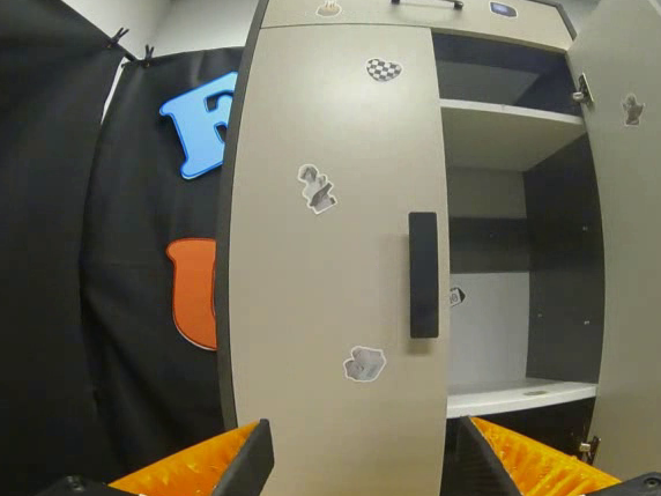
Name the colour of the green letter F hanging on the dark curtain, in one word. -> Blue
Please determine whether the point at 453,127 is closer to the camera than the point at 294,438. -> No
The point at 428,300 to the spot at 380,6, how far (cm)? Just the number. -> 49
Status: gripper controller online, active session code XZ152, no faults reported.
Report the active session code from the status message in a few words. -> The code is XZ152.
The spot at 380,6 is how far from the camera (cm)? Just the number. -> 45
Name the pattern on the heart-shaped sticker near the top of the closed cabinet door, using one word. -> Checkered
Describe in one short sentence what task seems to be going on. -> The gripper seems to be approaching a cabinet, perhaps to open or close its doors.
